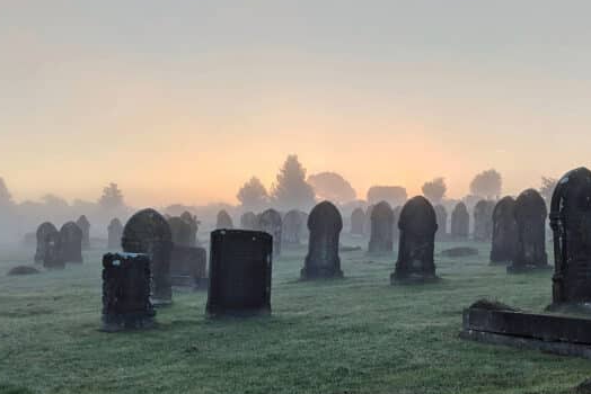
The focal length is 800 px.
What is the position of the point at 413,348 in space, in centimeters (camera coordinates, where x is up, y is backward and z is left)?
(-241, -1271, -187)

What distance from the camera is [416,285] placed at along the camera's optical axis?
2378 centimetres

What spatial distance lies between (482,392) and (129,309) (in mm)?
10340

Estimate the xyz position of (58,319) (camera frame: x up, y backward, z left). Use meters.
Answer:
(-3.10, -20.48, 6.00)

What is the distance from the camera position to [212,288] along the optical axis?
61.0 feet

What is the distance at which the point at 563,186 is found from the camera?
55.6 ft

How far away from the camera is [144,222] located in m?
24.3

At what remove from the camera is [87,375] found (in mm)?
12509

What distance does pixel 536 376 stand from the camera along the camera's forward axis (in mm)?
10144

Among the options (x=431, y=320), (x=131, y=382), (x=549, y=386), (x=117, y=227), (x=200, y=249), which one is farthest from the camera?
(x=117, y=227)

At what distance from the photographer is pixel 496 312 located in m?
12.9

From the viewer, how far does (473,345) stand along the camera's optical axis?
12713 mm

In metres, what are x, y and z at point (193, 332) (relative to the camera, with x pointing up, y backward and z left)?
(-2.81, -16.63, 2.10)

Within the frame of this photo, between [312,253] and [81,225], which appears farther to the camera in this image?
[81,225]

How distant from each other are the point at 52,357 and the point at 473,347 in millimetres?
7395

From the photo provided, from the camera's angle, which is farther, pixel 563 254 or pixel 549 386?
pixel 563 254

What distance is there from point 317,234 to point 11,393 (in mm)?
17564

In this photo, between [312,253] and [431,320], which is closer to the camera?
[431,320]

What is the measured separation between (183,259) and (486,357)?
1815 cm

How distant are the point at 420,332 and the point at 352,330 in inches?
58.7

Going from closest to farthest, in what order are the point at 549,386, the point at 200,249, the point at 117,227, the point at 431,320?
the point at 549,386 → the point at 431,320 → the point at 200,249 → the point at 117,227

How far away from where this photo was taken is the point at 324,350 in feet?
42.5

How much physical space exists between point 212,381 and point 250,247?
7.79 meters
